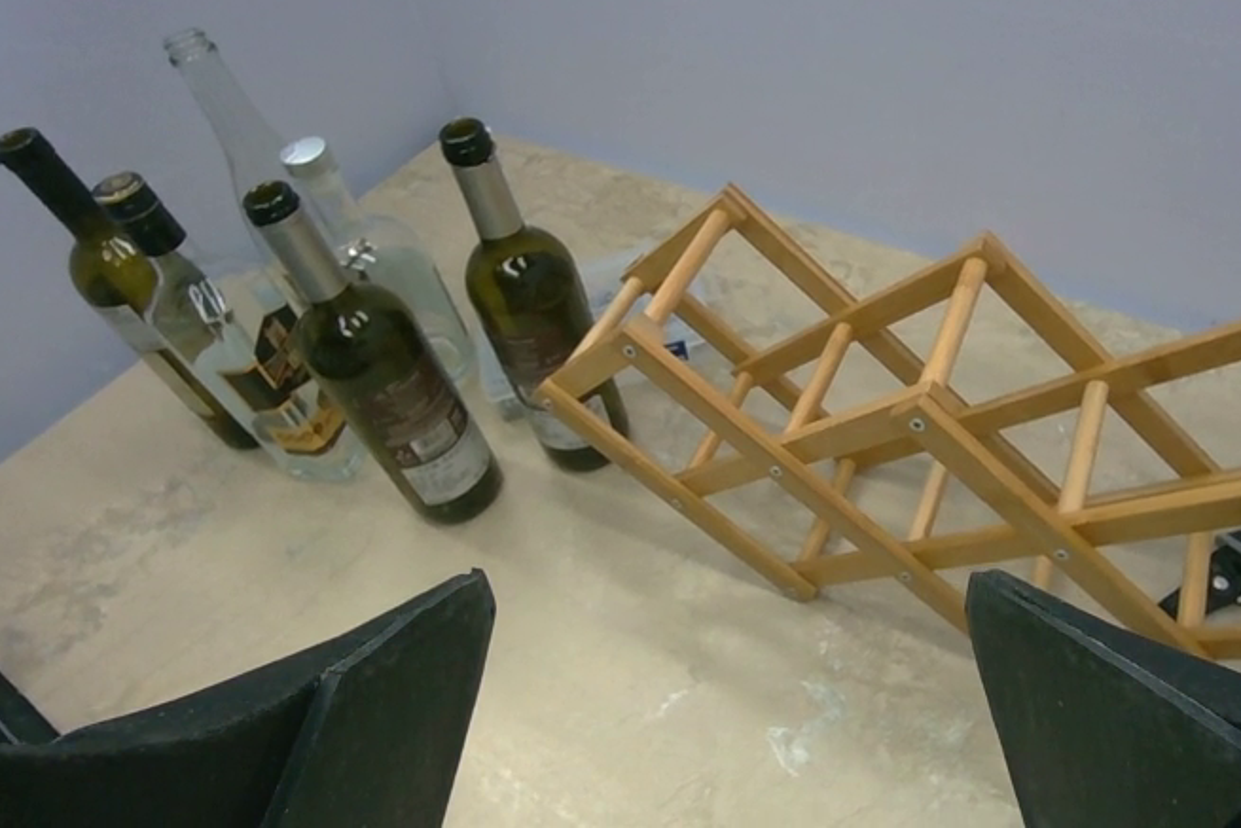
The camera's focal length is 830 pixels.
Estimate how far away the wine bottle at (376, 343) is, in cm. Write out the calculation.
Physical span ~ 6.8 cm
Edges: (321, 382), (413, 319)
Apparent span = sqrt((413 - 321)**2 + (382 - 319)**2) = 112 px
Depth = focal length * physical span / apparent span = 830 * 6.8 / 112 = 50.4 cm
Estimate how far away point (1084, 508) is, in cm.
40.8
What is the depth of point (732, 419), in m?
0.434
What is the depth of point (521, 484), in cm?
66.3
